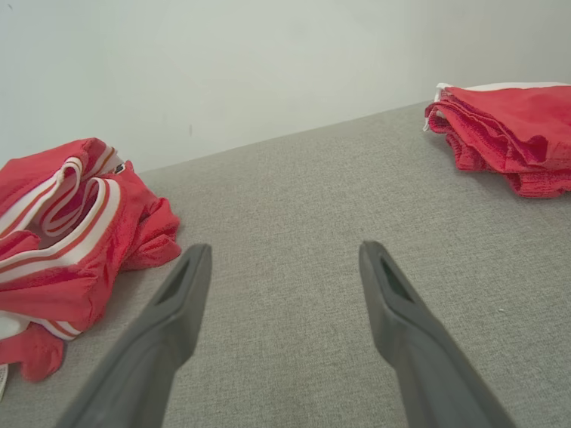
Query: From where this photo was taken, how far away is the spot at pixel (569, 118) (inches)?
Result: It's about 11.5 in away.
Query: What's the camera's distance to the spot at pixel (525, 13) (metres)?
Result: Somewhere near 0.578 m.
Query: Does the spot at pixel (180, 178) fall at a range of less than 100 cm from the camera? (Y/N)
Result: Y
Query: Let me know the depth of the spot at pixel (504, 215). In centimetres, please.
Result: That's 24.4 cm.
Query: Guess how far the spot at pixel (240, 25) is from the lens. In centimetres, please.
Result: The depth is 58.3 cm.
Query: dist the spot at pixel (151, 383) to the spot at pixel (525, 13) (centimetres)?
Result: Approximately 73.9 cm.
